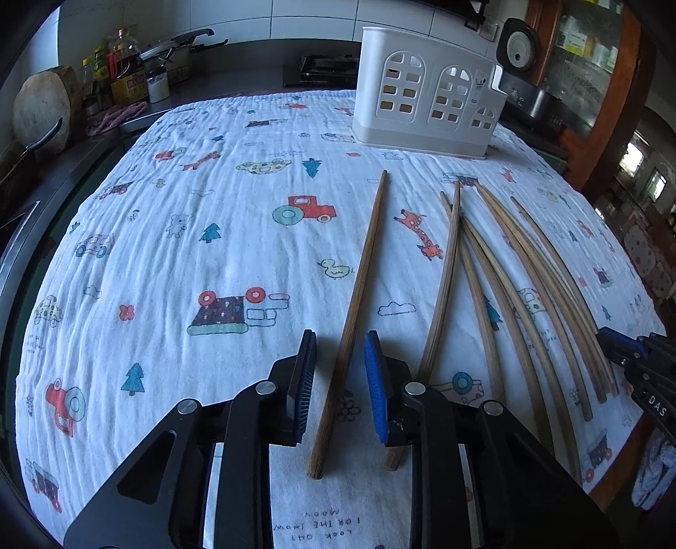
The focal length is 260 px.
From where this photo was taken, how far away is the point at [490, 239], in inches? ~7.6 inches
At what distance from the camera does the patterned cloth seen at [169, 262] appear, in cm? ~14.6 centimeters
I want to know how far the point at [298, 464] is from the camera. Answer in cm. ~8.9 centimeters
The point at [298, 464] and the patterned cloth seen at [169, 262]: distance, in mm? ~143 millimeters
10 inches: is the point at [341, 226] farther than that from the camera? no
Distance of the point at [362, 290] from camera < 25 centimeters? yes
